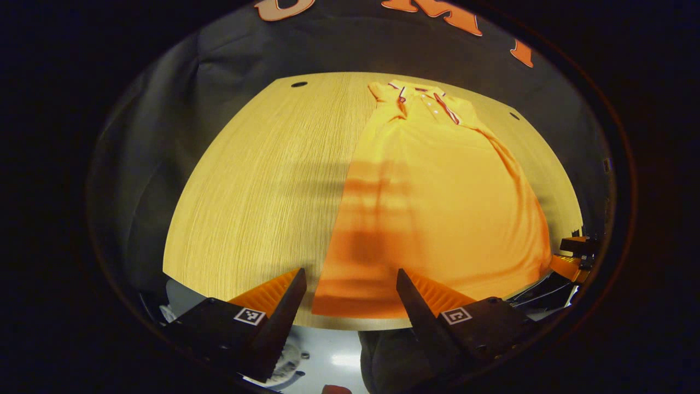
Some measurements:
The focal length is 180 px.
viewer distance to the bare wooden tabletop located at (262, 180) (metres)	0.239
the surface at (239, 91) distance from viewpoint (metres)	0.493
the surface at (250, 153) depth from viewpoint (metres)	0.273
